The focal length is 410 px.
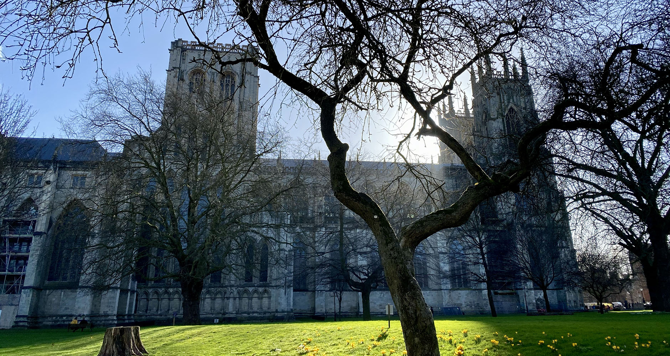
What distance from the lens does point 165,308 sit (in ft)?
102

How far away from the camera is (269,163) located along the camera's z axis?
23594 millimetres

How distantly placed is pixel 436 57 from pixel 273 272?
2925 cm

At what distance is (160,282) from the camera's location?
105 ft

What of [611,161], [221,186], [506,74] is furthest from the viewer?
[221,186]

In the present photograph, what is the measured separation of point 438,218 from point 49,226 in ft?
110

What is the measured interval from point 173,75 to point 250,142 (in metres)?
25.3

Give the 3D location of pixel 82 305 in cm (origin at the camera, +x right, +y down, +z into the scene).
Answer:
(-1690, 859, 2762)

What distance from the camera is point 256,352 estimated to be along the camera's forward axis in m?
8.67

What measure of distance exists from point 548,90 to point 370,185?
1413 cm

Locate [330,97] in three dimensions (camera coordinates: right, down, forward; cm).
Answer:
(-6, -104, 528)

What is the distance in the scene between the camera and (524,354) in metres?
7.14

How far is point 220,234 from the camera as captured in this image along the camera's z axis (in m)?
15.8

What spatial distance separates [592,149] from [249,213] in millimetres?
12713

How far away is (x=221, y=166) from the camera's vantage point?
1939cm

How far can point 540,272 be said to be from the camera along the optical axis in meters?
27.7

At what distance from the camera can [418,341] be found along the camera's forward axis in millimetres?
4273

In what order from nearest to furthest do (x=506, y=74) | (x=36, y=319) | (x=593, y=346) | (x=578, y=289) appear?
(x=506, y=74) → (x=593, y=346) → (x=36, y=319) → (x=578, y=289)

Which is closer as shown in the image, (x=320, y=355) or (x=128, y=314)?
(x=320, y=355)

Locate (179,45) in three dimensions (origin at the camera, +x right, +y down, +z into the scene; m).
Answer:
(-15.42, -13.15, 40.94)

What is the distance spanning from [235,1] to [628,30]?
5.77 metres

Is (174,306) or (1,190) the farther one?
(174,306)
